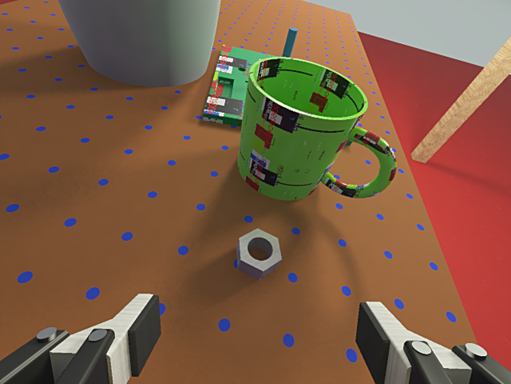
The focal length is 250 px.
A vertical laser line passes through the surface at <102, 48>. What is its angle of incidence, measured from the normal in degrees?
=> 81
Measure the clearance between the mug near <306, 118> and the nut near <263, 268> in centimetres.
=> 4.1
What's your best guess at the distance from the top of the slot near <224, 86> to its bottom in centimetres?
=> 0.7
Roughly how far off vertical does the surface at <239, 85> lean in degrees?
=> 90
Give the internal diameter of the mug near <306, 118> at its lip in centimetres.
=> 7.9
